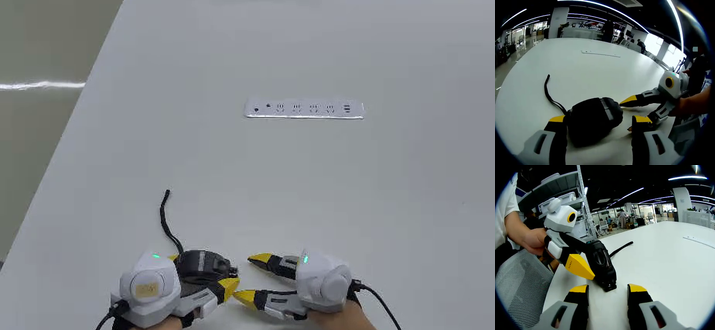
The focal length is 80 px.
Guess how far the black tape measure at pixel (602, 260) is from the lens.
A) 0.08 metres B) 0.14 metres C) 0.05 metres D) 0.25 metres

B) 0.14 metres

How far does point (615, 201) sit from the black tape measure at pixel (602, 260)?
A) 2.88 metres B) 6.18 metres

B) 6.18 metres

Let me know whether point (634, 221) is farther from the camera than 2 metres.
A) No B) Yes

B) Yes

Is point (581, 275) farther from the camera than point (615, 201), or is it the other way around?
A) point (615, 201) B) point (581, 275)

A) point (615, 201)

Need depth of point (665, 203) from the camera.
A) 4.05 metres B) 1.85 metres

A) 4.05 metres

